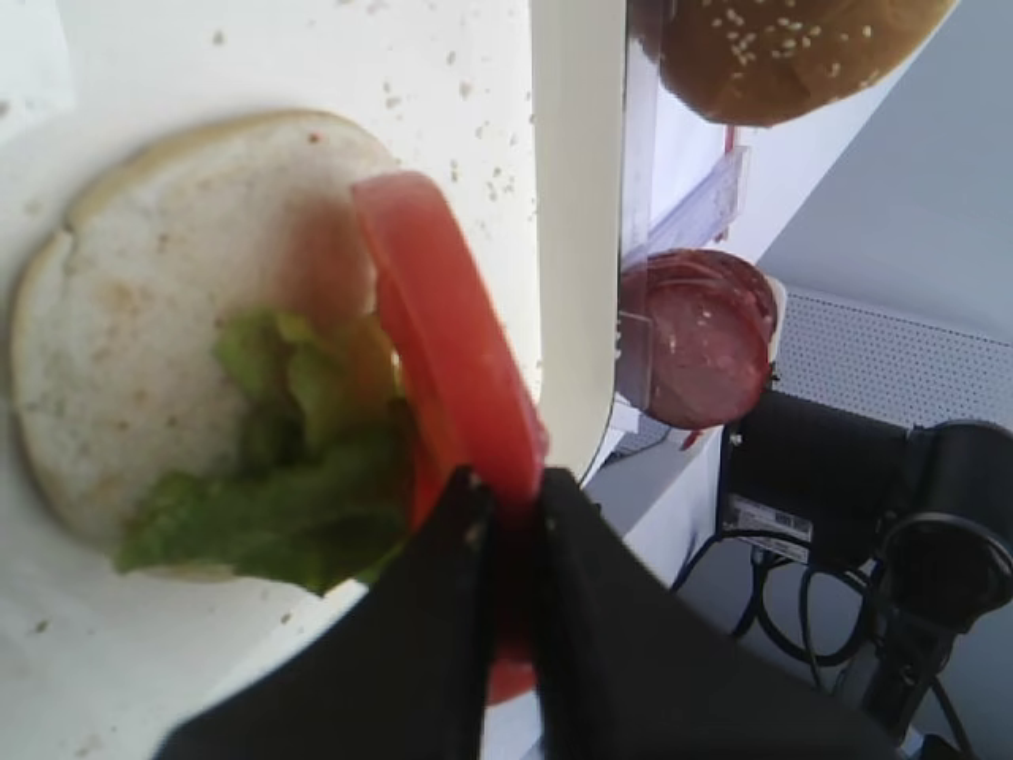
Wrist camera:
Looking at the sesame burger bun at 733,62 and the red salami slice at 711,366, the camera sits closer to the sesame burger bun.
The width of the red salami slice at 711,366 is 37 millimeters.
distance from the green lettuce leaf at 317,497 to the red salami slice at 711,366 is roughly 165 millimeters
